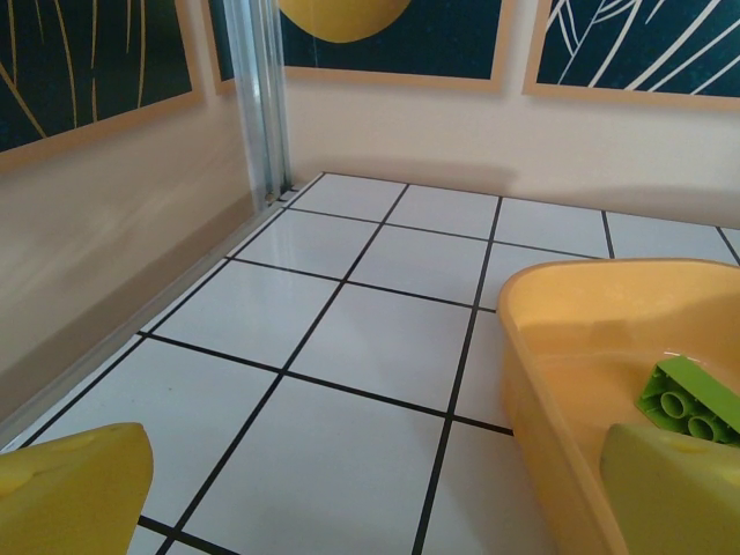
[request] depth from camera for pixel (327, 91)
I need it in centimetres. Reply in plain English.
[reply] Pixel (327, 91) appears at a camera distance of 49 cm.
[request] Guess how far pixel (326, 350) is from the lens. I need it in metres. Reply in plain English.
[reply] Pixel (326, 350) has a depth from the camera of 0.29 m.
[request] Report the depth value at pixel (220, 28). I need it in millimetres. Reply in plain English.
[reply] From where the picture was taken, pixel (220, 28) is about 431 mm away.
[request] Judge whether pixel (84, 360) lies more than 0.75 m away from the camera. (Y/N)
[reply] N
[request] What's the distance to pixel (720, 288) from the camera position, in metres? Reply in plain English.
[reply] Pixel (720, 288) is at a depth of 0.25 m.
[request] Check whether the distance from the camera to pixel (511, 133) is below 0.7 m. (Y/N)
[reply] Y
